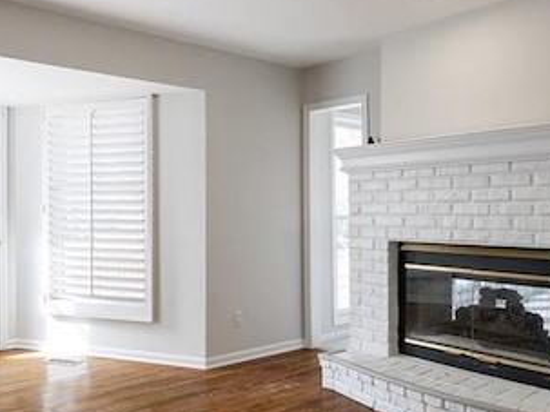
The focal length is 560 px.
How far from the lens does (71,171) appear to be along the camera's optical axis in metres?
4.55

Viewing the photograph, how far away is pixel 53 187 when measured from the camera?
4.61m

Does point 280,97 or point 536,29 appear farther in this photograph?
point 280,97

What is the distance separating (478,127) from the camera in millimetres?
3538

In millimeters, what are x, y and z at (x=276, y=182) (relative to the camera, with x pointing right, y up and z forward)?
(-8, 198, 4828)

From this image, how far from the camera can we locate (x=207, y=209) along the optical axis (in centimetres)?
432

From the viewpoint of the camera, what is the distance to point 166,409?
338cm

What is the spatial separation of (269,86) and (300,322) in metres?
2.07

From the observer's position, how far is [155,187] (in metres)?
4.41

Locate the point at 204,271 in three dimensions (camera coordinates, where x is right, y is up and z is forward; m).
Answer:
(-0.56, -0.51, 4.31)

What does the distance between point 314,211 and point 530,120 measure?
6.68ft

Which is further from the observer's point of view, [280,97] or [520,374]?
[280,97]

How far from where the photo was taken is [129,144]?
4.46 m

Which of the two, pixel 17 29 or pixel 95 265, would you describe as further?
pixel 95 265

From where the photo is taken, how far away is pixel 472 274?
358cm

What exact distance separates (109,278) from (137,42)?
74.3 inches

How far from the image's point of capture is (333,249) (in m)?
5.10

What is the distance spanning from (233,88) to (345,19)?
112 centimetres

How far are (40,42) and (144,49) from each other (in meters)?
0.78

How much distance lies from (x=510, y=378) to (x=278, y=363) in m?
1.74

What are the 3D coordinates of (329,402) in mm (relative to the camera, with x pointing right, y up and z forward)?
(326, -1247, 3634)

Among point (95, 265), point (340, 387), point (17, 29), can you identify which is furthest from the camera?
point (95, 265)

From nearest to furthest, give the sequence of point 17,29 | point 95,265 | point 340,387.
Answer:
point 17,29, point 340,387, point 95,265
